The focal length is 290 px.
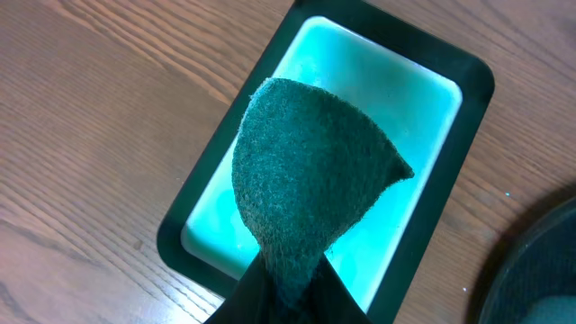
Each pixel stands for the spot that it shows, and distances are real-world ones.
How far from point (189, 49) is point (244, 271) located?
0.214m

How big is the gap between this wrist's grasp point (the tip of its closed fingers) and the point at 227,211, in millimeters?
169

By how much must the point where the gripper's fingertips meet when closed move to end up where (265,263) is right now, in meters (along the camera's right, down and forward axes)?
(-0.006, -0.005, -0.012)

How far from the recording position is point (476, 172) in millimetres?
273

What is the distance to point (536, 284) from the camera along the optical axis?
0.254 meters

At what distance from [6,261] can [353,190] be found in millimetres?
321

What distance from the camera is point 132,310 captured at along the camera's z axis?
0.246m

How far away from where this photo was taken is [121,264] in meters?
0.252

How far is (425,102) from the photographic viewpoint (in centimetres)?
27.7

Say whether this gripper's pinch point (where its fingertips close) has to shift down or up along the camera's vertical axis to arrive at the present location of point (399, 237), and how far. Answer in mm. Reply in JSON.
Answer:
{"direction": "down", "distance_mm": 32}

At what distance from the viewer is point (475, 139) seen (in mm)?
278

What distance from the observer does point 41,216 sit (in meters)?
0.256

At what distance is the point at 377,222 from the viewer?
10.17 inches

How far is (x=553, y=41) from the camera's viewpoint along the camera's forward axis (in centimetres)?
29.6

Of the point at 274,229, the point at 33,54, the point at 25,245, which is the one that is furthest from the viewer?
the point at 33,54

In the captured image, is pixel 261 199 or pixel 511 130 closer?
pixel 261 199

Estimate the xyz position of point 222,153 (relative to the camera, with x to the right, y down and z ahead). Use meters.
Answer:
(-0.061, -0.008, 0.263)

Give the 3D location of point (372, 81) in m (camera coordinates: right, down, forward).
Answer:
(0.078, -0.077, 0.279)

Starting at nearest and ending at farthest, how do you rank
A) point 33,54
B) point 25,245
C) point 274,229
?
point 274,229, point 25,245, point 33,54

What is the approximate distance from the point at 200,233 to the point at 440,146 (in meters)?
0.231

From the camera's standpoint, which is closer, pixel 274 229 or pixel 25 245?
pixel 274 229

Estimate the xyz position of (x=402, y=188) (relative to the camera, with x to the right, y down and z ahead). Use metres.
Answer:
(0.102, 0.024, 0.264)

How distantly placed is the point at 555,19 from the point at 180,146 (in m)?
0.400

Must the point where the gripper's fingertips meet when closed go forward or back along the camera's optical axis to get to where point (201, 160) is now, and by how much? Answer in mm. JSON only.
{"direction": "forward", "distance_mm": 166}

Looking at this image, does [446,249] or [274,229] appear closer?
[274,229]

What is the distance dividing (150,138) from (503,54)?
1.171 feet

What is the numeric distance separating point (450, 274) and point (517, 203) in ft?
0.308
